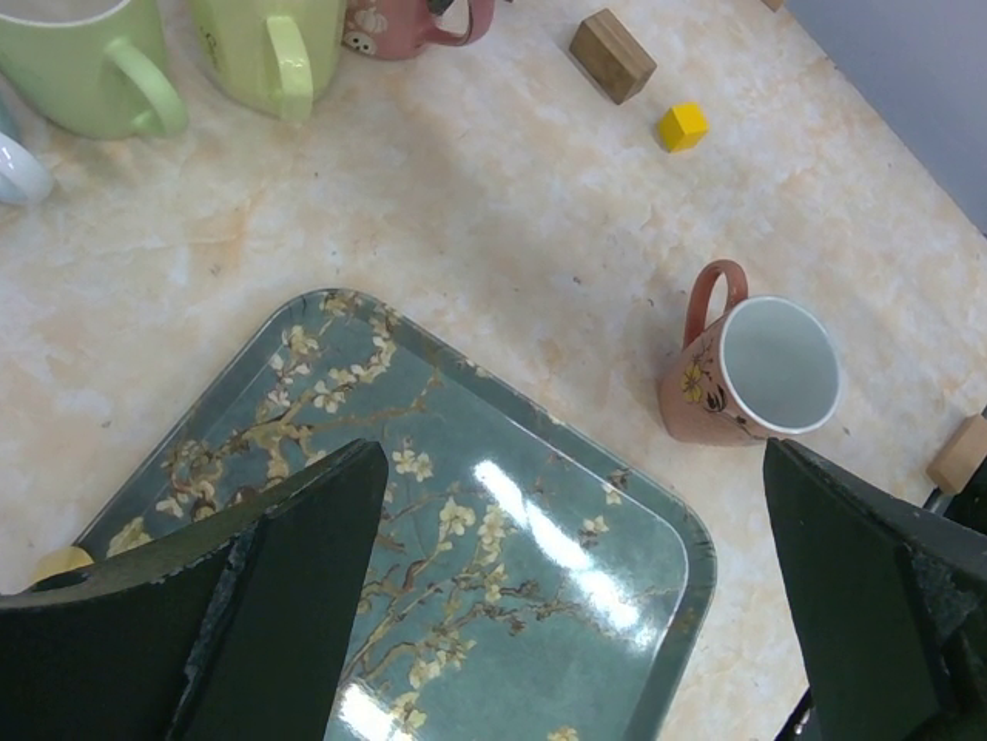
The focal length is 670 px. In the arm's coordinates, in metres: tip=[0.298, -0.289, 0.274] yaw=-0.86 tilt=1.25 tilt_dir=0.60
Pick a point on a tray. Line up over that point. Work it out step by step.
Tray: pixel (697, 541)
Going straight down, the gripper lands at: (426, 558)
Error right in the image ≈ 0.168 m
Error up in the image ≈ 0.015 m
Image right, in the arm's axes = (cos(yaw), sin(yaw)) = (cos(-0.86), sin(-0.86)) = (0.652, -0.758)
Image up, in the arm's axes = (-sin(yaw), cos(yaw)) = (0.758, 0.652)
Move = error right × image right + error up × image up = 0.168 × (0.652, -0.758) + 0.015 × (0.758, 0.652) = (0.121, -0.118) m
Goal = tip + move = (0.298, -0.289) + (0.121, -0.118) = (0.419, -0.407) m
Length of the move = √(0.121² + (-0.118)²) = 0.169 m
Lined up to begin with (within 0.02 m)? 0.169 ≥ 0.02, so no
